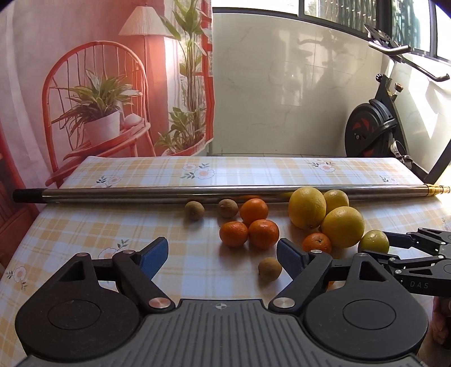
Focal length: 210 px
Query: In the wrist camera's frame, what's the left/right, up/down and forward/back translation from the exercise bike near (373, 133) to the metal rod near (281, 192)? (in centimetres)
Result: 77.4 cm to the left, 33.3 cm down and 62.6 cm back
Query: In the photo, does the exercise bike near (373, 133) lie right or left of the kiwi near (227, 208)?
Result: right
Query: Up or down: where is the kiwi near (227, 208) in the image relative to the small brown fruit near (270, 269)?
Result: up
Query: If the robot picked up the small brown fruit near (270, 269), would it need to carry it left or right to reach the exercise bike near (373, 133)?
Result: right
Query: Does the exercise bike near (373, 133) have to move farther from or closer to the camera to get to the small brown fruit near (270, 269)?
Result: closer
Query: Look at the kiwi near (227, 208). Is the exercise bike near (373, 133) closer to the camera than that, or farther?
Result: farther
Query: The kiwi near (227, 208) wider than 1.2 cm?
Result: yes
